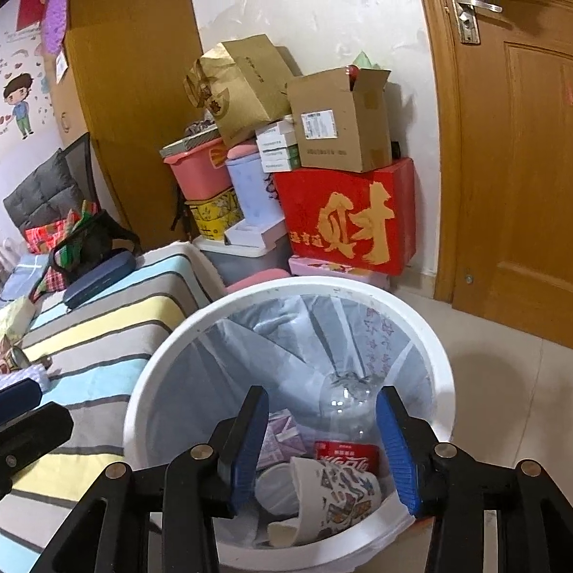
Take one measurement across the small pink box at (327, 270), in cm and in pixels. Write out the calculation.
Real size ~ 33.7 cm
Edges: (289, 264), (389, 281)
Size in pixels = sqrt((389 - 289)**2 + (281 - 264)**2) = 101 px
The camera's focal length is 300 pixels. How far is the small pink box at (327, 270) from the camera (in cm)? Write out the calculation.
Depth = focal length * real size / size in pixels = 300 * 33.7 / 101 = 100.1 cm
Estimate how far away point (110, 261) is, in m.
0.386
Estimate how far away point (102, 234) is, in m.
0.762
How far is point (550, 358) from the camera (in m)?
0.690
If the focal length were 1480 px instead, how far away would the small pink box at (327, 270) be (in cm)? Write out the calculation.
Depth = focal length * real size / size in pixels = 1480 * 33.7 / 101 = 493.8 cm
